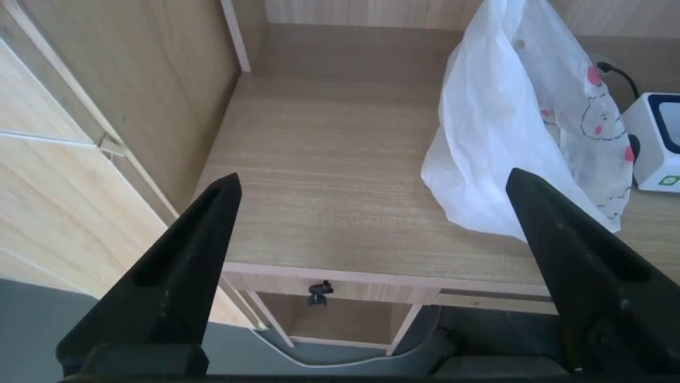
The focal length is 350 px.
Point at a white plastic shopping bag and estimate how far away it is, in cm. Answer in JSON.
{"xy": [523, 89], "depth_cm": 35.2}
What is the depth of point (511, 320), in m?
1.047
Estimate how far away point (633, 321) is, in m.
0.072
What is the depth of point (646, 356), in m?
0.069
